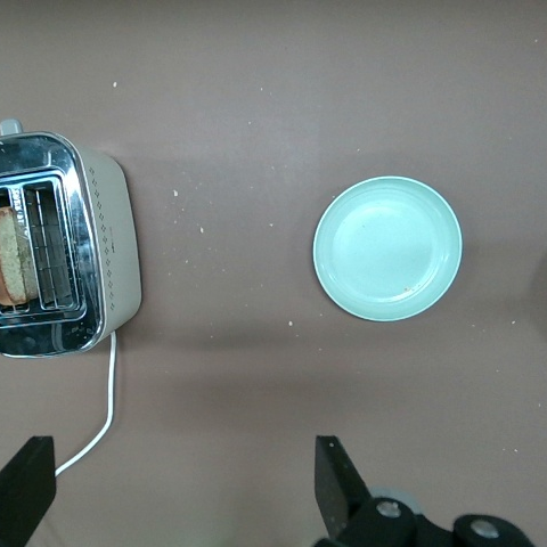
<question>Is the gap between the fingertips and the toaster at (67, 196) smaller than 0.2 m? (yes/no)</question>
<answer>No</answer>
<question>How much more must the gripper move forward for its fingers to be level with the bread slice at (7, 261)?</question>
<answer>Looks like 0.293 m.</answer>
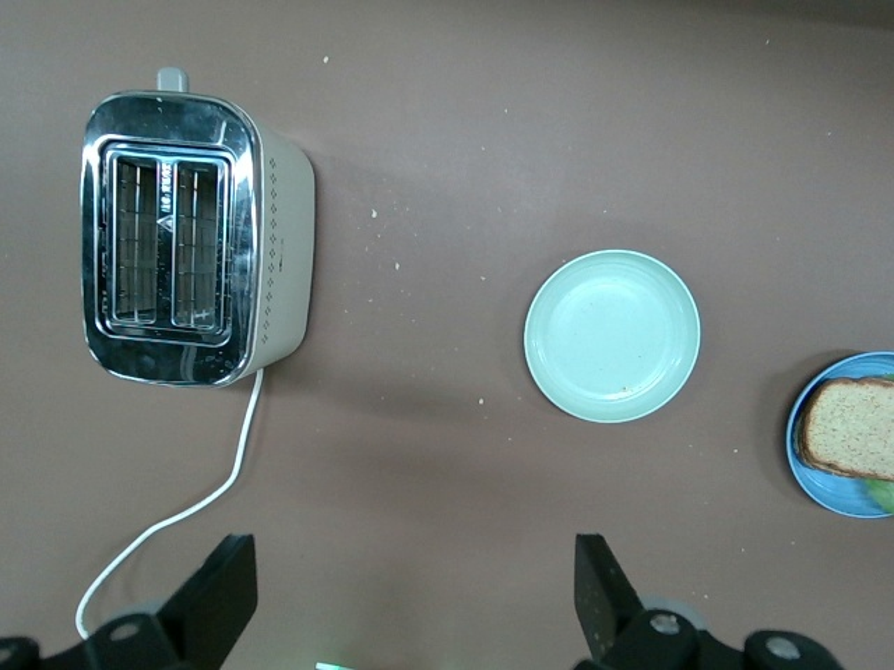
<question>Is the gap between the fingertips and the toaster smaller than 0.6 m? (yes/no)</question>
<answer>Yes</answer>
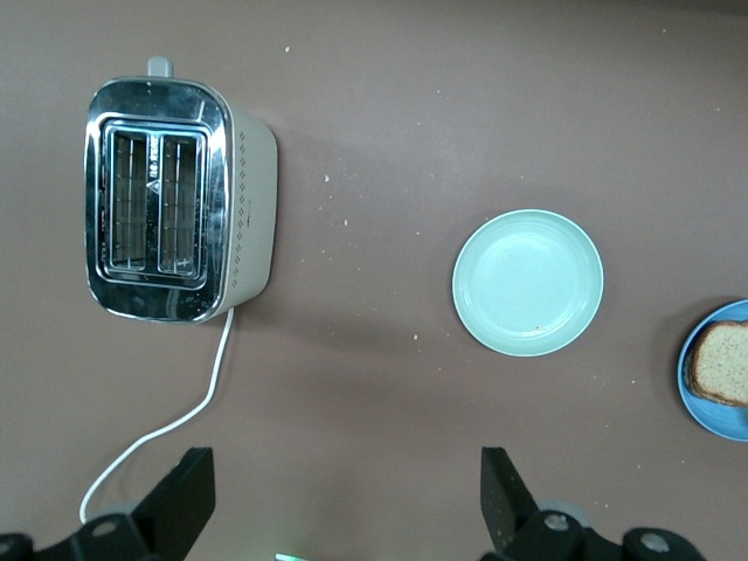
<question>Is the gap between the fingertips and the toaster smaller than 0.6 m? (yes/no)</question>
<answer>Yes</answer>
